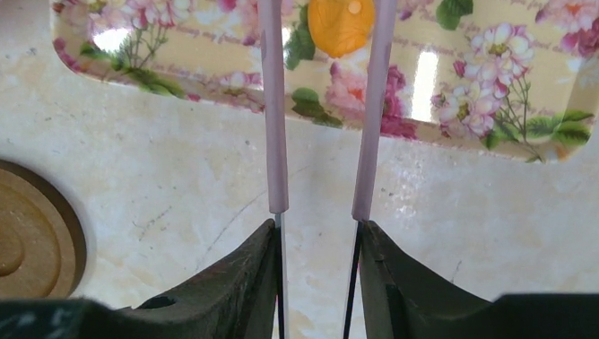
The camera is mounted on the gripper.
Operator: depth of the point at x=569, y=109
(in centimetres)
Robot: around 21.0 centimetres
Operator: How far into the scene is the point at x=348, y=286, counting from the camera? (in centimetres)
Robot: around 25.3 centimetres
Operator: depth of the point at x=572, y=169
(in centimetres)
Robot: around 22.2 centimetres
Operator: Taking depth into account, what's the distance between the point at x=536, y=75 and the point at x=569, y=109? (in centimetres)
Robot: around 2.9 centimetres
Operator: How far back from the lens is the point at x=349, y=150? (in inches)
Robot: around 9.1 inches
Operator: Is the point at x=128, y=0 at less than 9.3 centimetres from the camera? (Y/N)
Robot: N
